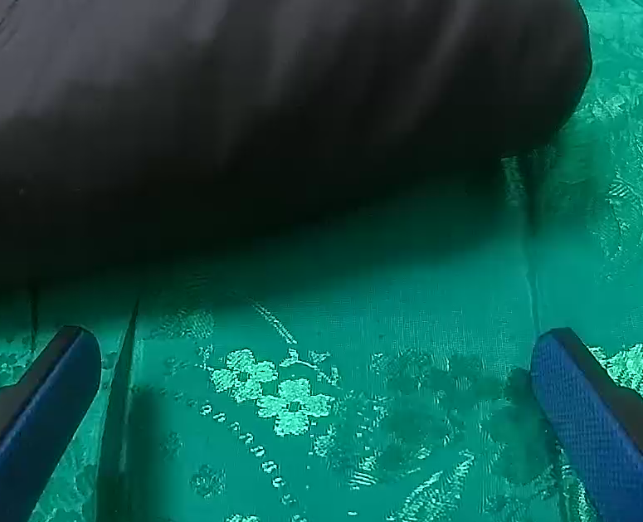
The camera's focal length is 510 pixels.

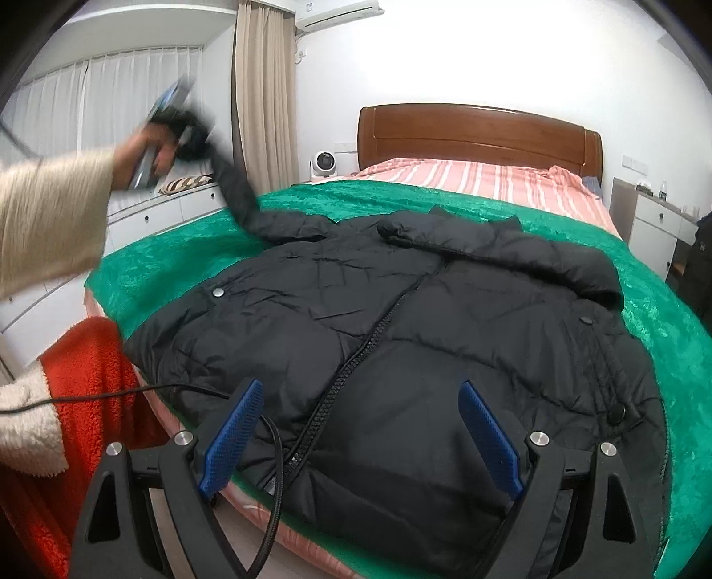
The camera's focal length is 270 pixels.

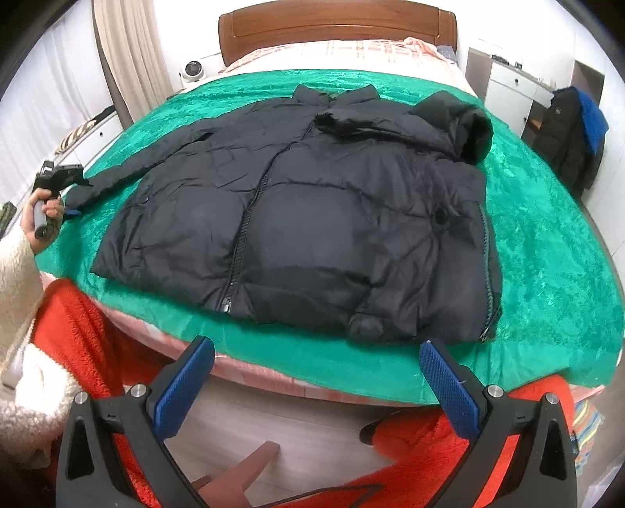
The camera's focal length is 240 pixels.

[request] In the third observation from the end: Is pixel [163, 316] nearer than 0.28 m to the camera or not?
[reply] Yes.
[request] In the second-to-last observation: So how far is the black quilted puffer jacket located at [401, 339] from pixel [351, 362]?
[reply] 0.036 m.
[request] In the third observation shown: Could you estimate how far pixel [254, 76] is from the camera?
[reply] 0.823 m.
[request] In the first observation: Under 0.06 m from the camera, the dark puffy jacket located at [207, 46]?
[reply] No.
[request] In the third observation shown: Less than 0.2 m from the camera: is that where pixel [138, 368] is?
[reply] No.
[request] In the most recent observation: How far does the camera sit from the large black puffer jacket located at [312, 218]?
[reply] 0.185 m.
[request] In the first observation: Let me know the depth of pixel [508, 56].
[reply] 0.100 m.
